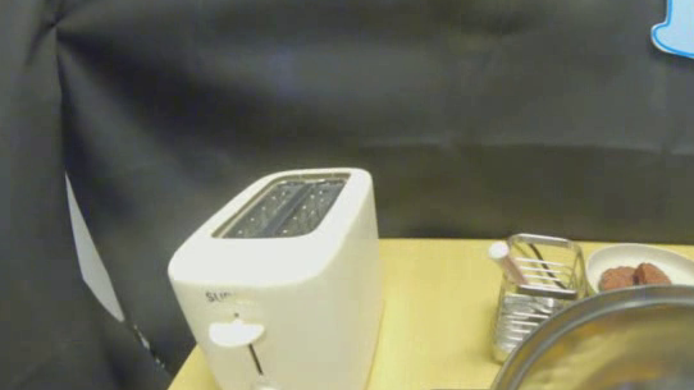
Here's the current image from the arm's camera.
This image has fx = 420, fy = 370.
> Compute the depth of the point at (450, 237) in camera coordinates.
A) 2.401 m B) 0.619 m C) 1.219 m
B
> How far back from the lens is the point at (113, 349)?
A) 0.379 m B) 0.634 m
B
> camera to the point at (396, 243) distance pls
A) 0.075 m B) 0.308 m C) 0.152 m D) 0.625 m
D
> what is distance of the toaster located at (286, 289) to the camera
A) 0.152 m B) 0.244 m C) 0.390 m
B
> In the actual world, the toaster located at (286, 289) is how far from the point at (558, 198)?
A) 0.233 m B) 0.475 m C) 0.115 m
B
> In the actual world, the point at (361, 321) is how far from the point at (612, 331)?
A) 0.445 m B) 0.306 m C) 0.144 m D) 0.210 m
D
> Looking at this photo, what's the depth of the point at (475, 21)?
A) 0.997 m B) 0.482 m
B
> So how far is the point at (396, 243) from the point at (113, 349)?
A) 0.885 m B) 0.575 m C) 1.364 m
B
